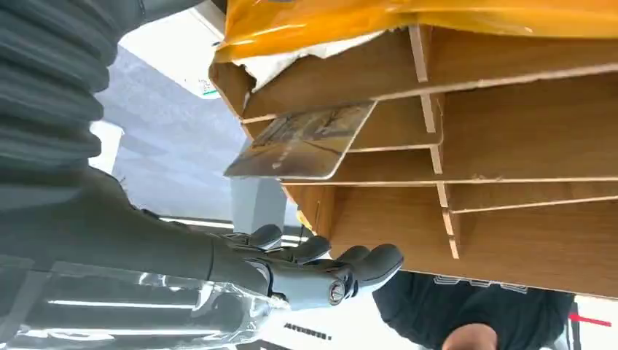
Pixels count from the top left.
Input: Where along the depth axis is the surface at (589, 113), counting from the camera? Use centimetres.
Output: 13.4 centimetres.
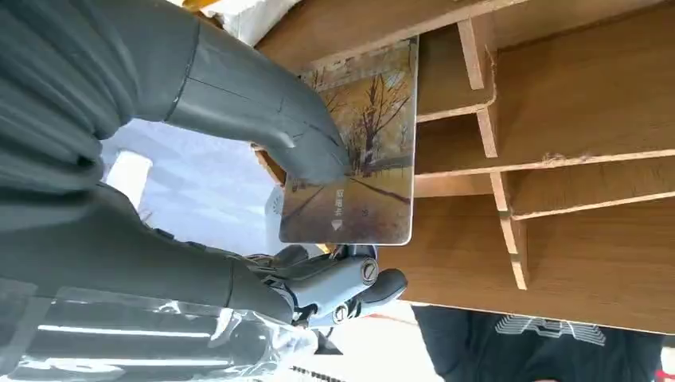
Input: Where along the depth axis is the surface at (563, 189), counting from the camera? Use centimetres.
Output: 14.4 centimetres.
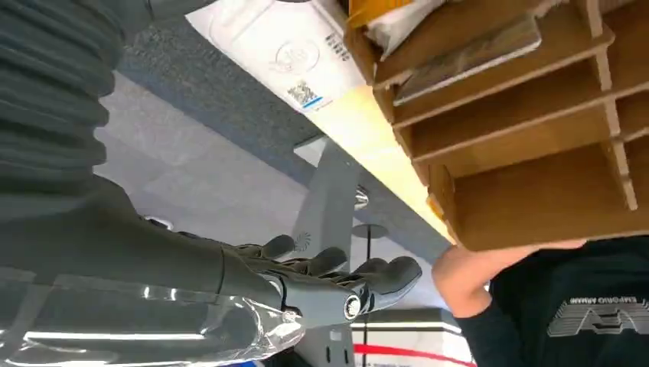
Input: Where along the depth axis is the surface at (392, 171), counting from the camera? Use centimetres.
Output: 41.1 centimetres.
